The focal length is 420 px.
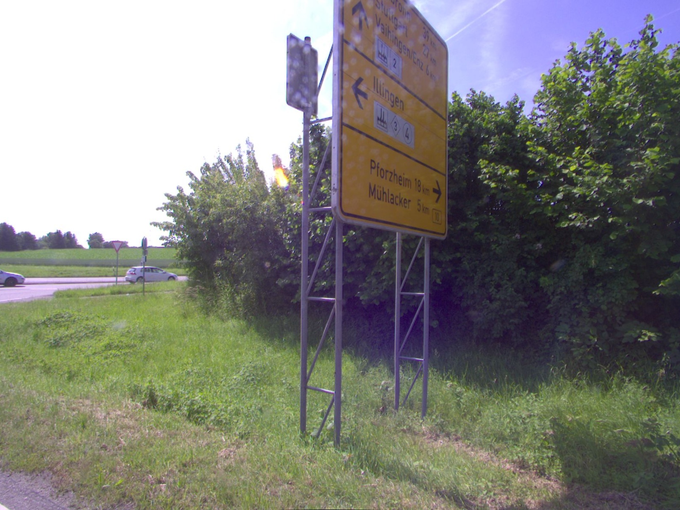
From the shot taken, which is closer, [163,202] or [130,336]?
[130,336]

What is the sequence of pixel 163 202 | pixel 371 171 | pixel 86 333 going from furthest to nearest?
pixel 163 202
pixel 86 333
pixel 371 171

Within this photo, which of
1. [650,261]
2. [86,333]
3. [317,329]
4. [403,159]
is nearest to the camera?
[403,159]

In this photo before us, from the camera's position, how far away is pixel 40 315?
11.3m

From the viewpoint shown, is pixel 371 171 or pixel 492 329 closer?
pixel 371 171

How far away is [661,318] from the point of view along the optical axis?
6844 millimetres

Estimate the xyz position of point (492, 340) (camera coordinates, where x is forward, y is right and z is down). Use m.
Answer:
(7.15, 2.59, 1.40)

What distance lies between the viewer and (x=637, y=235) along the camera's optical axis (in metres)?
6.29

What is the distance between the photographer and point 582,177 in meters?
6.24

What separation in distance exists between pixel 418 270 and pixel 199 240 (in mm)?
9511

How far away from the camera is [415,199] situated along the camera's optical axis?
492cm

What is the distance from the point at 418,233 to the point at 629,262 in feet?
11.9

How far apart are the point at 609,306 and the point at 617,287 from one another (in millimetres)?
295

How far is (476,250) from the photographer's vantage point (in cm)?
806

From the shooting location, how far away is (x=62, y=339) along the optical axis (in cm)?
939

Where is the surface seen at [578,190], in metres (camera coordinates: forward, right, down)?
(6.20, 3.48, -0.90)

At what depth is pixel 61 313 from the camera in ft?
36.7

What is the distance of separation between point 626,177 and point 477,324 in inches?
127

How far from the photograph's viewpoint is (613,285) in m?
6.30

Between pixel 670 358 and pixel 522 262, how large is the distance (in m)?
2.61

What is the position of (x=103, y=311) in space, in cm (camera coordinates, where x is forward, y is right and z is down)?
(1308, -754, 173)

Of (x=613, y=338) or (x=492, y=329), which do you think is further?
(x=492, y=329)

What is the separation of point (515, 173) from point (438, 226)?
222cm
